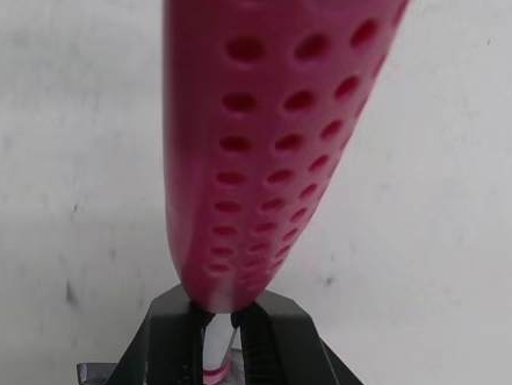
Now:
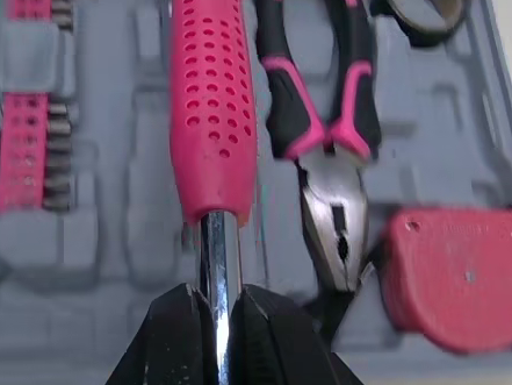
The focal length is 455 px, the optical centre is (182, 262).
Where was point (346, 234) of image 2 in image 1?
out of view
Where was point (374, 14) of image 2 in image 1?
out of view
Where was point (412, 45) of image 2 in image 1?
out of view
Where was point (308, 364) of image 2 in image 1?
on the gripper
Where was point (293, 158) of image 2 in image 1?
out of view
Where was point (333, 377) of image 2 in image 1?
on the gripper
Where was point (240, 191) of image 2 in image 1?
moved
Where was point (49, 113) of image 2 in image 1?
out of view
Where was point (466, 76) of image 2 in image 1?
out of view
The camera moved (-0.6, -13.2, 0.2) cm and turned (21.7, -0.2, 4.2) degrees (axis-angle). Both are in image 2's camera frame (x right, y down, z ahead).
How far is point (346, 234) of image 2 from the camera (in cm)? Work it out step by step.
Match in image 1: out of view, so can't triangulate
Estimated depth ≈ 17.1 cm
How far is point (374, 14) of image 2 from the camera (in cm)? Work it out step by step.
Match in image 1: out of view, so can't triangulate
Estimated depth ≈ 20.2 cm
